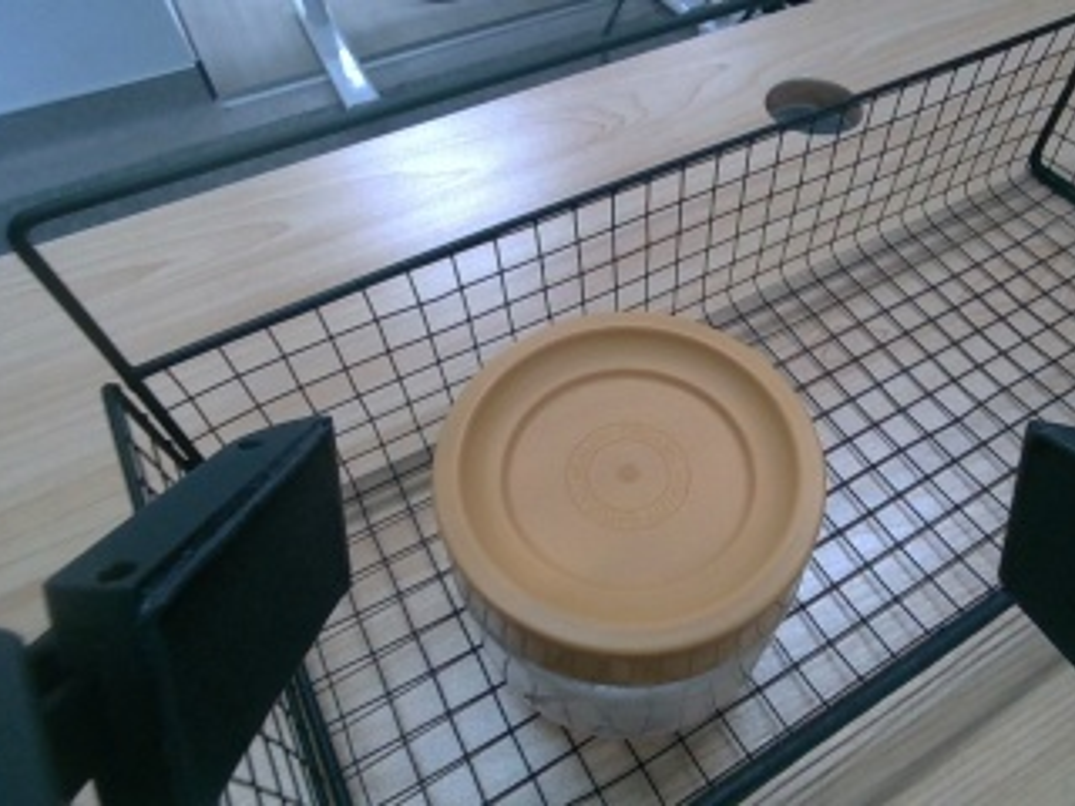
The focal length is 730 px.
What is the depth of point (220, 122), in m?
1.388
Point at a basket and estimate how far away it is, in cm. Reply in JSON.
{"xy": [1006, 260], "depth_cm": 30.3}
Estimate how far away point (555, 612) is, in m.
0.128
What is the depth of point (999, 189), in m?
0.329
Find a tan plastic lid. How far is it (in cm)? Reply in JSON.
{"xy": [629, 461], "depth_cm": 15.3}
